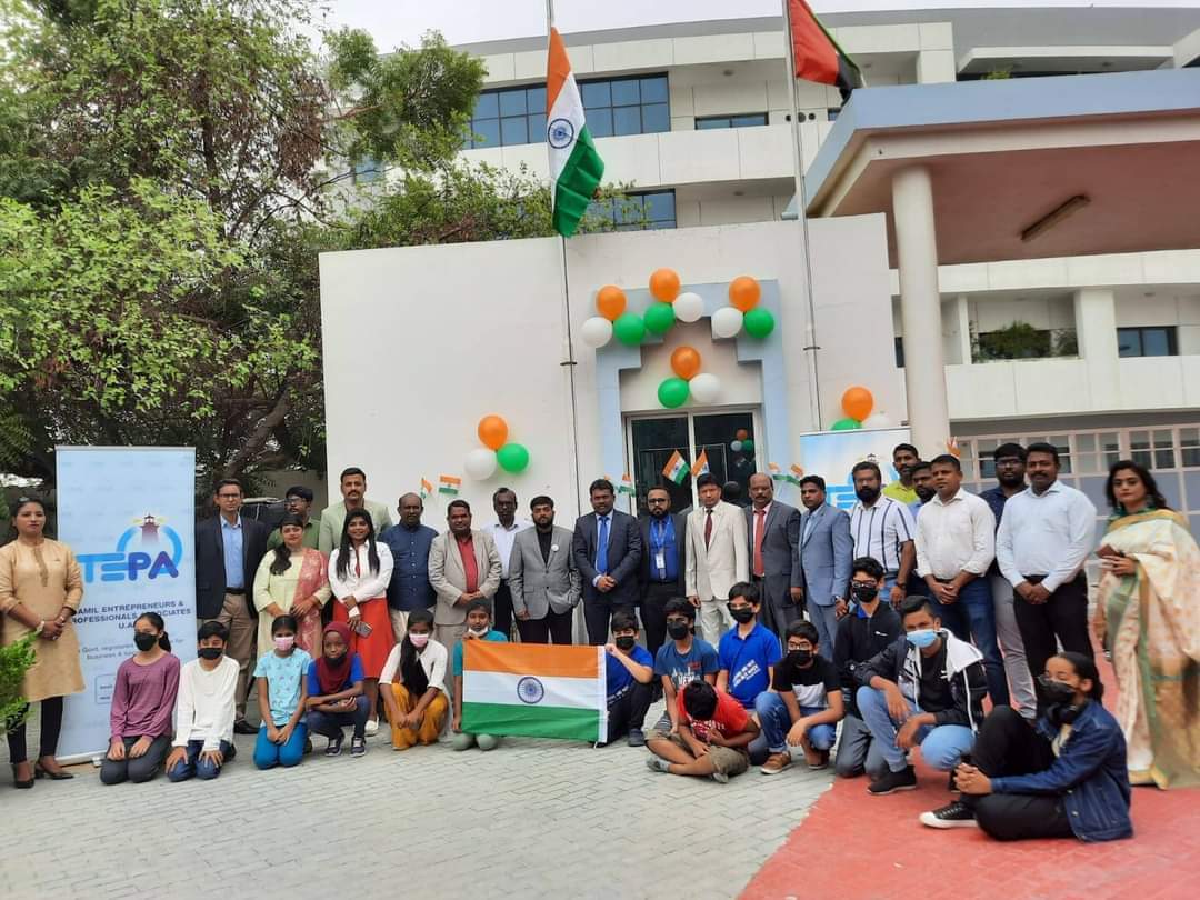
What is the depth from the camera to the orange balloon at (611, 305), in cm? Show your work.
Edges: (611, 284), (611, 322)
Real size across the view: about 36.5 cm
Size in the image = 322 - 284 = 38 px
Focal length: about 970 px
Distance = focal length * real size / size in the image = 970 * 36.5 / 38 = 931.7 cm
